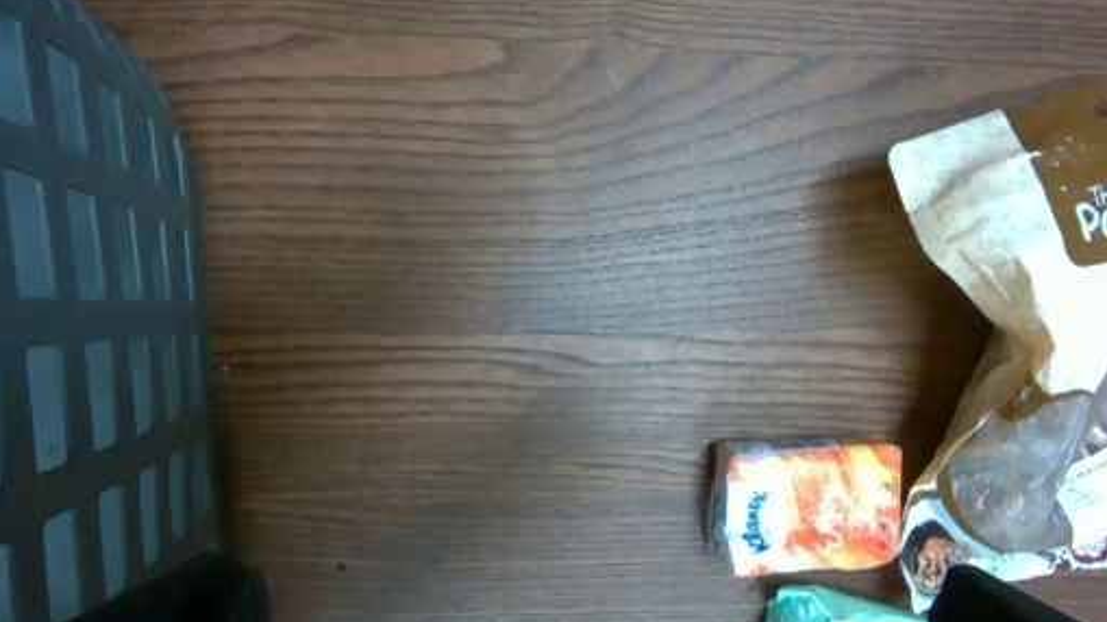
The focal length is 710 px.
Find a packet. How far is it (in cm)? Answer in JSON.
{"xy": [1064, 192], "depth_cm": 24.7}
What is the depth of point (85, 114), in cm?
17.7
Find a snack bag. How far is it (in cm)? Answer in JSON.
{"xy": [803, 494], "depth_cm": 29.0}
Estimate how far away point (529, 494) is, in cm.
30.5
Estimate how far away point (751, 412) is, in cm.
31.3
